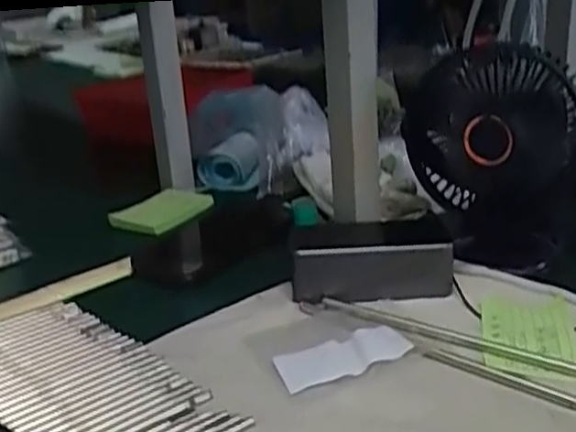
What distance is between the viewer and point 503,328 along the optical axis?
528 millimetres

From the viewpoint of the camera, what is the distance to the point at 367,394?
460mm

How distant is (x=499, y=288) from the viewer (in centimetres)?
58.0

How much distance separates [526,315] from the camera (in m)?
0.534

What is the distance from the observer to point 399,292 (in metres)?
0.586

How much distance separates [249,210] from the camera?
826 millimetres

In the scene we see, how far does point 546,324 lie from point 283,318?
198 mm

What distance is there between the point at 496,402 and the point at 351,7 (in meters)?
0.307

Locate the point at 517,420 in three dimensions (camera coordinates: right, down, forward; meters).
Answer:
(0.138, 0.123, 0.424)

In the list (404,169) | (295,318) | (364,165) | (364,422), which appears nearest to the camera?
(364,422)

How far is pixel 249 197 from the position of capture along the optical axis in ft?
2.703

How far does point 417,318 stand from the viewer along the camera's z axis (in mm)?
550

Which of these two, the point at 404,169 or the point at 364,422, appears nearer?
the point at 364,422

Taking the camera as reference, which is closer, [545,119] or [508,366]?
[508,366]

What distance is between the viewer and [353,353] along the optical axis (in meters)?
0.497

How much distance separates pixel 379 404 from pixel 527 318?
152 mm

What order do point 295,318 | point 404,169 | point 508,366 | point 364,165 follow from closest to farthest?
point 508,366, point 295,318, point 364,165, point 404,169

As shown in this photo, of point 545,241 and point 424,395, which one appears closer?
point 424,395

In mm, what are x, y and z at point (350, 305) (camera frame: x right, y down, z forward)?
(50, 72, 573)

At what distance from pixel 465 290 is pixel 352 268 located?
3.79 inches

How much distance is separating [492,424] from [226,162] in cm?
51.7

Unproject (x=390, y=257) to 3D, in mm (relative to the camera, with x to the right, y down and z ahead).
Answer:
(83, 34, 573)

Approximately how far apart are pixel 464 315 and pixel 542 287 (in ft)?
0.244
